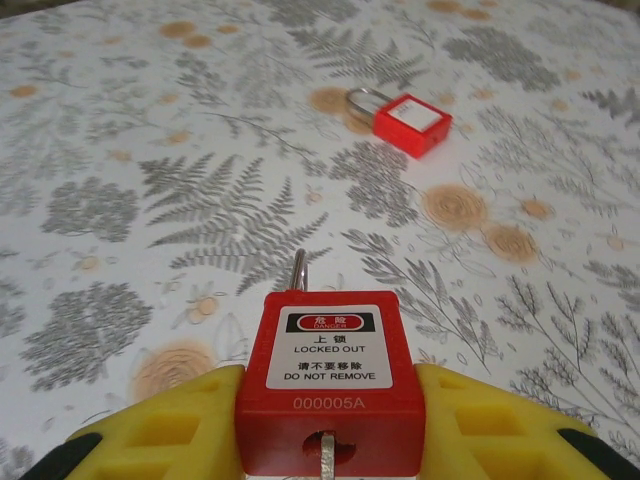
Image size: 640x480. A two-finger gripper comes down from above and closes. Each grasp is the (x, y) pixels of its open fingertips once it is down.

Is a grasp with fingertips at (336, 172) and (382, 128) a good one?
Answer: No

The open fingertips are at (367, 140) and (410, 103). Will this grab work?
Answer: Yes

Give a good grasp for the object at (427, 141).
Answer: [[359, 126], [462, 140]]

